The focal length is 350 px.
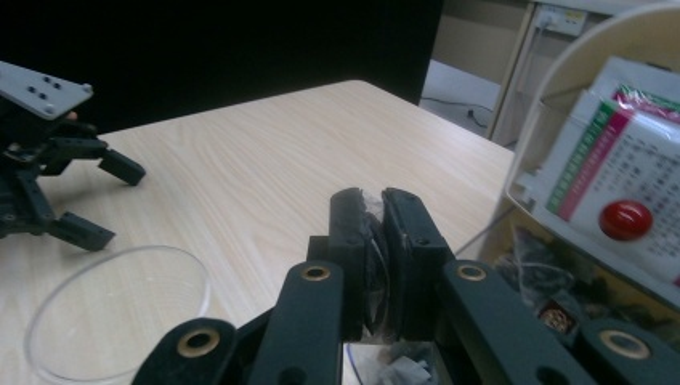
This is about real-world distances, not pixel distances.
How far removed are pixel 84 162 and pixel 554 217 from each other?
0.46 meters

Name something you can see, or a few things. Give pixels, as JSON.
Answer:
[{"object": "small crinkled clear-plastic packet", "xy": [372, 241]}]

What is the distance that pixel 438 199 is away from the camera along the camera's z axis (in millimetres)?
372

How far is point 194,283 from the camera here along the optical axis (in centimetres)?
27.4

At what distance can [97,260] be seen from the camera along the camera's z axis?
0.29m

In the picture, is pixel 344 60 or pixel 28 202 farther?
pixel 344 60

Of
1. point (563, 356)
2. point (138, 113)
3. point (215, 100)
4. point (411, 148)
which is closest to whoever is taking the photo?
point (563, 356)

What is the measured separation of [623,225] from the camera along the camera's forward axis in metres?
0.14

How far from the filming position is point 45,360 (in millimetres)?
222

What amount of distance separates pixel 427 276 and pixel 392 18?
1.16 metres

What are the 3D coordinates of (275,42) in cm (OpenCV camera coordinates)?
(-15.8, -36.7, 85.3)

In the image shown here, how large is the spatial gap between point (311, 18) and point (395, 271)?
0.93 metres

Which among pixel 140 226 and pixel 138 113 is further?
pixel 138 113

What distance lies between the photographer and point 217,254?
0.979 feet

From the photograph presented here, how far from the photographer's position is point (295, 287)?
0.07m

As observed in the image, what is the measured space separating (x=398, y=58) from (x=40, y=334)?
1.18 meters

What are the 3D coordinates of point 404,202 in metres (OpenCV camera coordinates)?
(0.018, 0.003, 0.095)

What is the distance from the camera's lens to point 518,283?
0.21 metres
